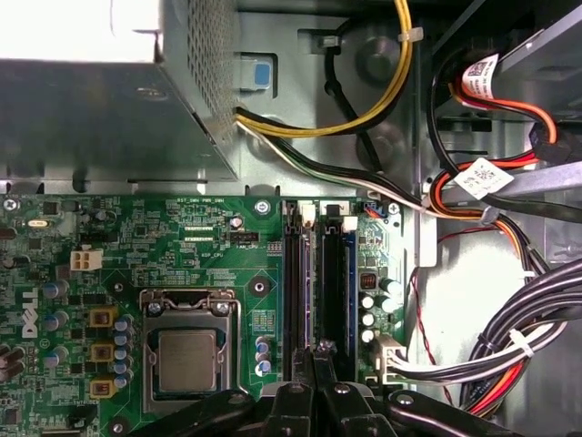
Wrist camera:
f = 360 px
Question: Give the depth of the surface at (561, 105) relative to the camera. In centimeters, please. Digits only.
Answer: 18.5

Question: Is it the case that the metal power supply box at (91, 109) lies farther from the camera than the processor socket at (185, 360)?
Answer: No.

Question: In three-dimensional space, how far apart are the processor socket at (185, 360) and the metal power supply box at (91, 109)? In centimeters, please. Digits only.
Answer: 14.7

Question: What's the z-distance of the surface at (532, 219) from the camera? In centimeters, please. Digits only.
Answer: 17.2

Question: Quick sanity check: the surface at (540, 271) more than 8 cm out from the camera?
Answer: Yes.

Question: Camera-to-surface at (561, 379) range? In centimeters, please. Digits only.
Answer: 22.7

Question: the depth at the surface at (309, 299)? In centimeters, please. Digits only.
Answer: 19.3

